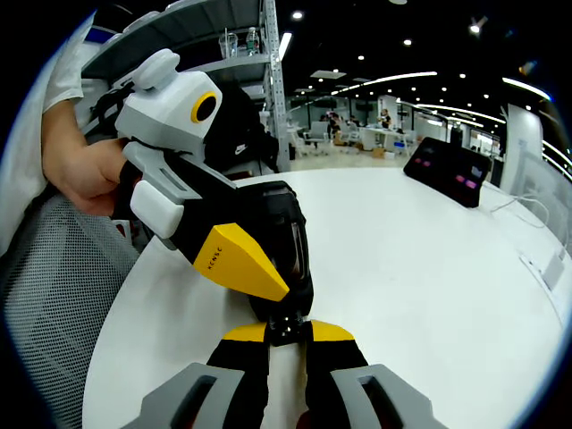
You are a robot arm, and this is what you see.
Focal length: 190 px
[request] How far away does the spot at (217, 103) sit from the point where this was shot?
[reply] 11.0 cm
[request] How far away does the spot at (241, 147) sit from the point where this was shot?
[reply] 90.0 cm
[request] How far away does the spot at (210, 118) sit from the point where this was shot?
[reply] 11.5 cm
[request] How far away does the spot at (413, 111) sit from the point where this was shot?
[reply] 386.9 cm
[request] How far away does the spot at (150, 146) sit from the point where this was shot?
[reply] 8.8 cm
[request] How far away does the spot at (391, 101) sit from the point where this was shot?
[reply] 399.8 cm
